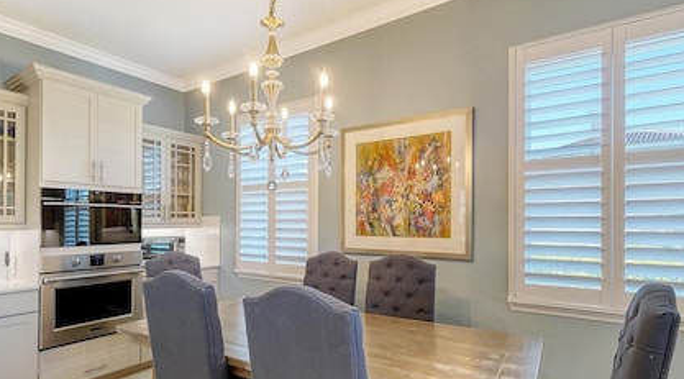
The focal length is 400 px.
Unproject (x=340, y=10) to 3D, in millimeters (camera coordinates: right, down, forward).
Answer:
(-27, -1397, 3238)

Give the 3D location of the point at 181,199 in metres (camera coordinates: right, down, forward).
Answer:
(-1.75, 0.12, 4.22)

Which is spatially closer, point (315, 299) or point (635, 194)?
point (315, 299)

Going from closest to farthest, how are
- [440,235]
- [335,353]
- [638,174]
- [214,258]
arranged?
[335,353], [638,174], [440,235], [214,258]

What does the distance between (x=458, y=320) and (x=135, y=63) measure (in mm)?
3895

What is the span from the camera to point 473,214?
2.78m

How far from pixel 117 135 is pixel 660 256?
394 centimetres

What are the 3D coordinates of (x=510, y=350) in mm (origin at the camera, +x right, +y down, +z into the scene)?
(772, 746, 1838)

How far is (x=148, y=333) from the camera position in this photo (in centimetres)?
193

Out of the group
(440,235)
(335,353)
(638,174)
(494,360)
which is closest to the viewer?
(335,353)

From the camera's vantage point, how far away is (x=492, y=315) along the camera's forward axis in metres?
2.66

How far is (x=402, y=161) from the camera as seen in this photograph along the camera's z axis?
308 centimetres

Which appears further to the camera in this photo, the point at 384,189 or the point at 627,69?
the point at 384,189

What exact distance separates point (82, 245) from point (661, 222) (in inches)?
154

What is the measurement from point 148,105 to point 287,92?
1674 millimetres

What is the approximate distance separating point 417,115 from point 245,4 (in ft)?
5.07

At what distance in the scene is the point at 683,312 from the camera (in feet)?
7.00

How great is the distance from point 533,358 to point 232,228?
3.10 m

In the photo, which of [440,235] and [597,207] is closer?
[597,207]

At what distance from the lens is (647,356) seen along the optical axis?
47.2 inches

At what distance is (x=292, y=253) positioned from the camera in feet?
11.9

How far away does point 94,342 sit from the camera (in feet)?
10.3

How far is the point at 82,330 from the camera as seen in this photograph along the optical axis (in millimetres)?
3028
